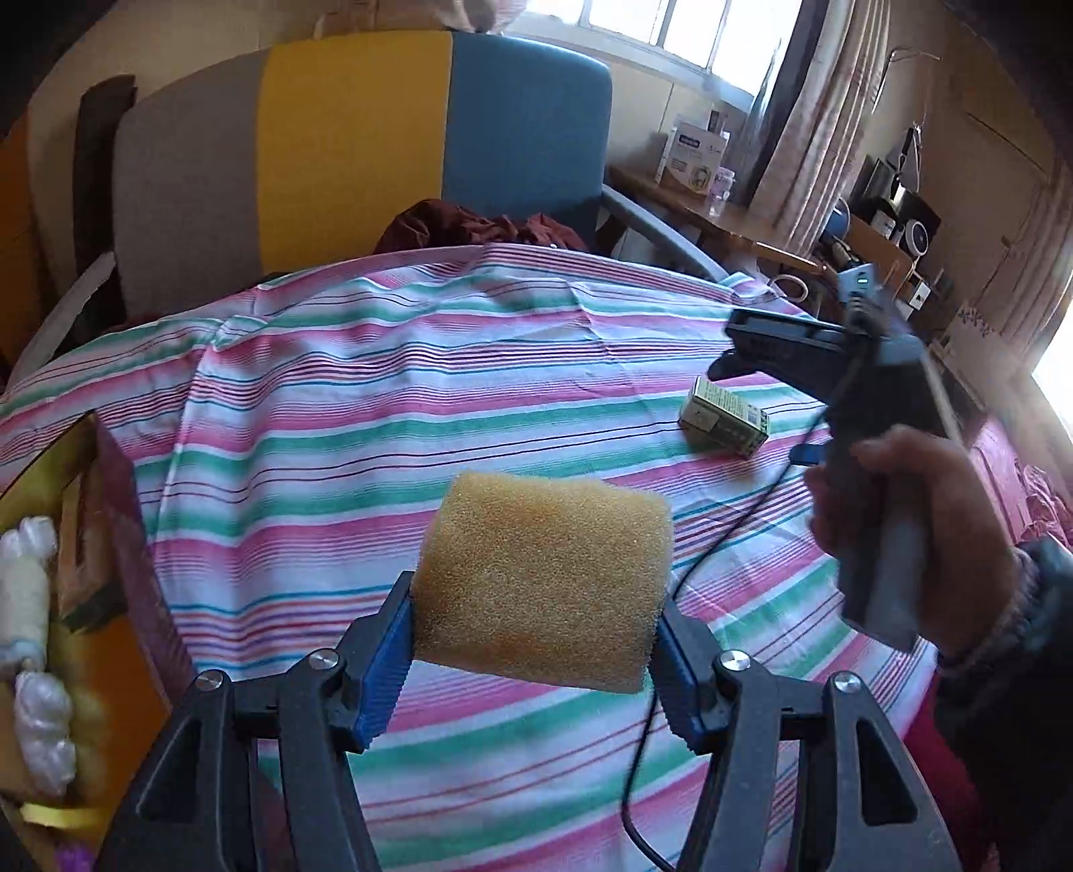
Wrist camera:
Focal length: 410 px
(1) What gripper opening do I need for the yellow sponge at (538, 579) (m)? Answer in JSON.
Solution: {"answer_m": 0.061}
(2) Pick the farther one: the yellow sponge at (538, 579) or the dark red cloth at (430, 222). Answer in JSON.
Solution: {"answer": "dark red cloth"}
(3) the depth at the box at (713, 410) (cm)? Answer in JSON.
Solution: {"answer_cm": 28.9}
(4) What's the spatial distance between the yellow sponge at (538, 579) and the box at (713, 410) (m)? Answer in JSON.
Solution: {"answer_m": 0.247}
